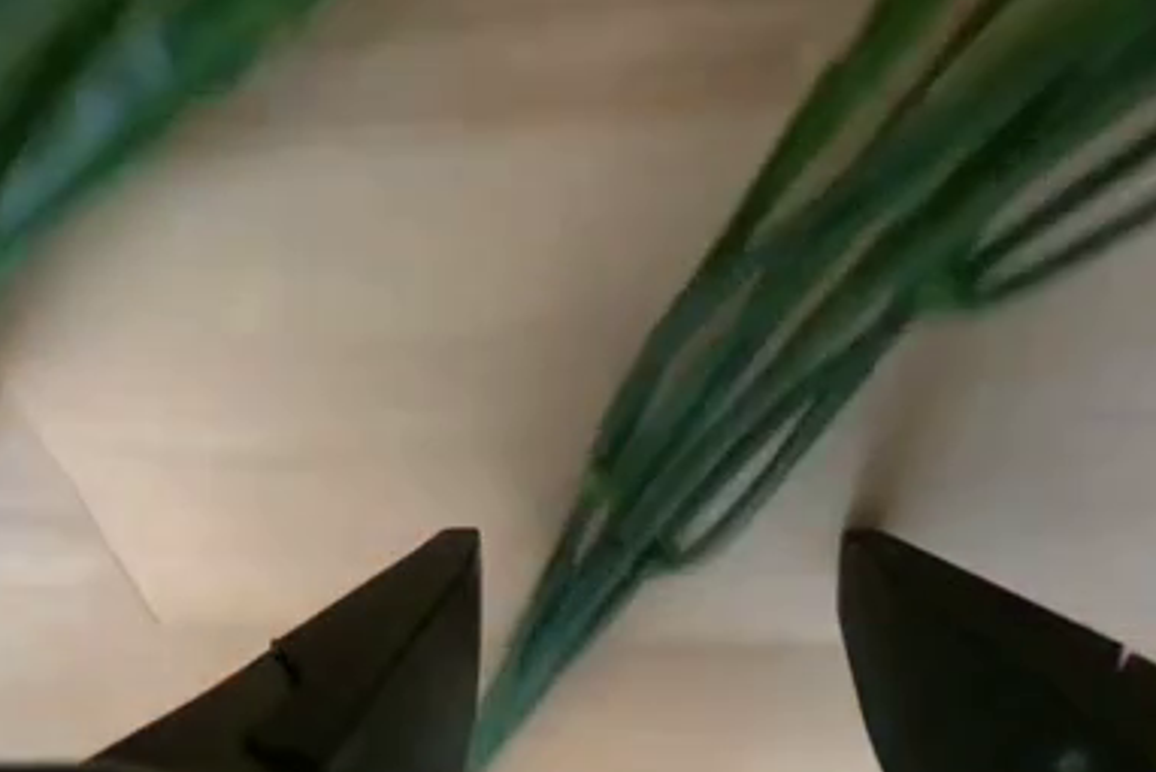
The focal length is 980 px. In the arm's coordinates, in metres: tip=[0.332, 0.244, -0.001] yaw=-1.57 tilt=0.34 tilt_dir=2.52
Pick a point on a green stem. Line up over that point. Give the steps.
Green stem: at (591, 591)
Going straight down, the gripper lands at: (658, 560)
Offset right in the image ≈ -0.008 m
Offset up in the image ≈ -0.005 m
Image right, in the arm's axes = (cos(yaw), sin(yaw)) = (cos(-1.57), sin(-1.57)) = (0.001, -1.000)
Image up, in the arm's axes = (-sin(yaw), cos(yaw)) = (1.000, 0.001)
Move = offset right × image right + offset up × image up = -0.008 × (0.001, -1.000) + (-0.005) × (1.000, 0.001) = (-0.005, 0.008) m
Goal = tip + move = (0.332, 0.244) + (-0.005, 0.008) = (0.327, 0.252) m
Length of the move = √((-0.005)² + 0.008²) = 0.009 m
Lined up to begin with (within 0.02 m)? 0.009 < 0.02, so yes
